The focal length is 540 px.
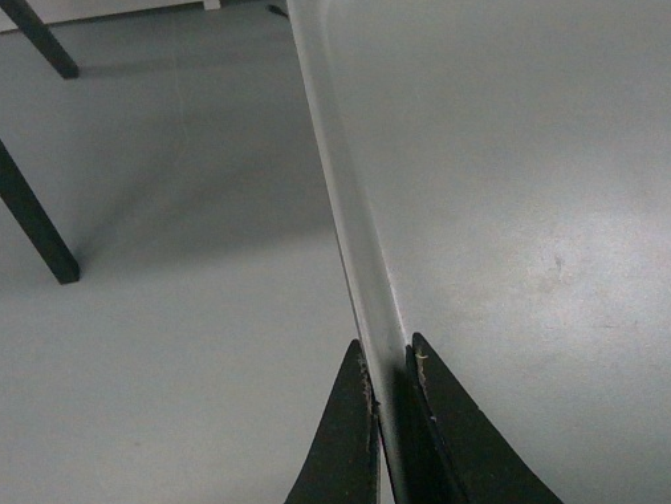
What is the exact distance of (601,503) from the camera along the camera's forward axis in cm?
9.5

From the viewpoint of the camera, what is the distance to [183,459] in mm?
872

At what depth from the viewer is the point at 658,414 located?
9.9 cm

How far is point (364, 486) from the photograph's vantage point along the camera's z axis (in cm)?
6.7

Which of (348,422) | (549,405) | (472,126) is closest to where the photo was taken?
(348,422)

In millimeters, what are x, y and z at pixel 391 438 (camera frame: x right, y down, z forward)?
(9, 30, 88)

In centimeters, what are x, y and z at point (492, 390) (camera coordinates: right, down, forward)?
(2.9, 2.6, 10.0)

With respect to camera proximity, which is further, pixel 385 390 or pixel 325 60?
pixel 325 60

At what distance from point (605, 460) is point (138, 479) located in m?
0.91

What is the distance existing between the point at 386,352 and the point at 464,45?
3.47 inches

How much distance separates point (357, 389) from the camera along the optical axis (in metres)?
0.08

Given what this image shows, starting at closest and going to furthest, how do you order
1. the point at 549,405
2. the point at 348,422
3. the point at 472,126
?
the point at 348,422 < the point at 549,405 < the point at 472,126

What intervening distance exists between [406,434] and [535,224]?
55mm

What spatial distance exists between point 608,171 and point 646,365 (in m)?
0.04

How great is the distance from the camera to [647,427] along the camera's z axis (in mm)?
98

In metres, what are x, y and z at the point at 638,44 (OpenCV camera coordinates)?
(0.078, -0.054, 0.135)

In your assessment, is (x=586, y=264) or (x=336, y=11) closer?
(x=586, y=264)

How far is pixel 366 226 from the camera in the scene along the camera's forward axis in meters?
0.11

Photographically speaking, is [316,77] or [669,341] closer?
[669,341]

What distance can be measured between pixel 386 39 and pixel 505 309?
77mm

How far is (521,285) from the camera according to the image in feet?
0.36

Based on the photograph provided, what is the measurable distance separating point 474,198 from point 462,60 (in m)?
0.04

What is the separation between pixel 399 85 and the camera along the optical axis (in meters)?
0.13
